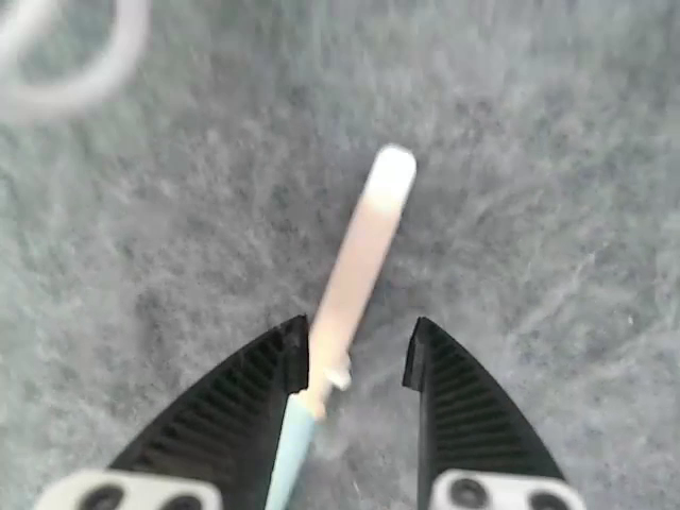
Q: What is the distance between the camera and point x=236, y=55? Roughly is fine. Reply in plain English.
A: The estimated depth of point x=236, y=55 from the camera is 135mm.
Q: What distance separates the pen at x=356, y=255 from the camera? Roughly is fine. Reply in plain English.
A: The photo places the pen at x=356, y=255 at a depth of 140mm.
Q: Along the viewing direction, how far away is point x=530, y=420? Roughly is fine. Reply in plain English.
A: Point x=530, y=420 is at a depth of 156mm.
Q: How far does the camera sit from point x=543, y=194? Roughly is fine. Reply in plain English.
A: From where the picture was taken, point x=543, y=194 is about 137mm away.
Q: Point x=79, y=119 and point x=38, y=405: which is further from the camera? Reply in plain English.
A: In terms of distance to the camera, between point x=79, y=119 and point x=38, y=405 the larger belongs to point x=38, y=405.
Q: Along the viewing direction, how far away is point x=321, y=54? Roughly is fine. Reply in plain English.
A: Seen from the camera, point x=321, y=54 lies at a depth of 134mm.
